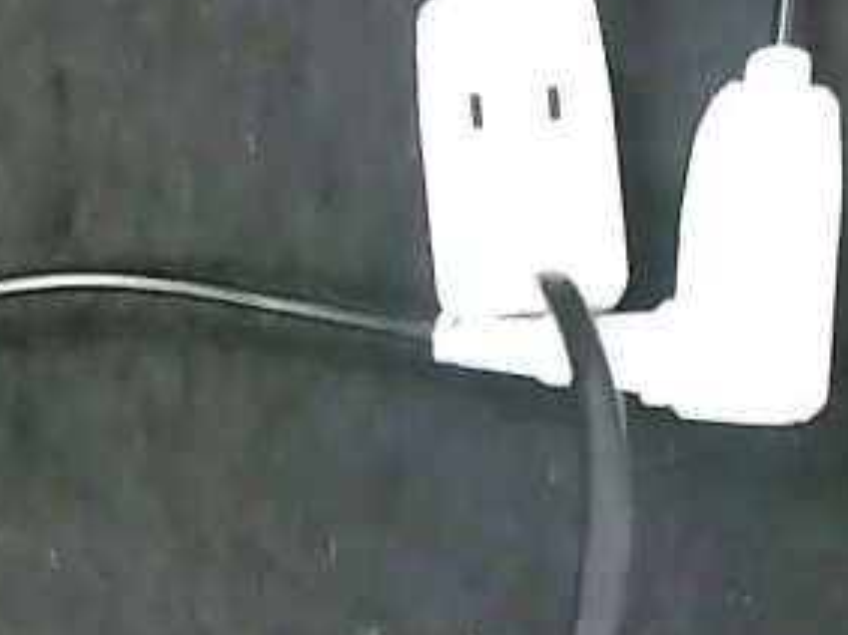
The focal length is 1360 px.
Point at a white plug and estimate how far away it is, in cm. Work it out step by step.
Position in the image: (513, 73)
Opposite edges: (420, 142), (611, 124)
Span in pixels = √((611 − 420)² + (142 − 124)²) = 192 px
Physical span ≈ 3.0 cm
Distance = focal length × physical span / span in pixels = 1360 × 3.0 / 192 = 21.2 cm
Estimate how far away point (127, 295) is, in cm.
22.5
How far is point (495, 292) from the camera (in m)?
0.21
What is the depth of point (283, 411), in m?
0.23
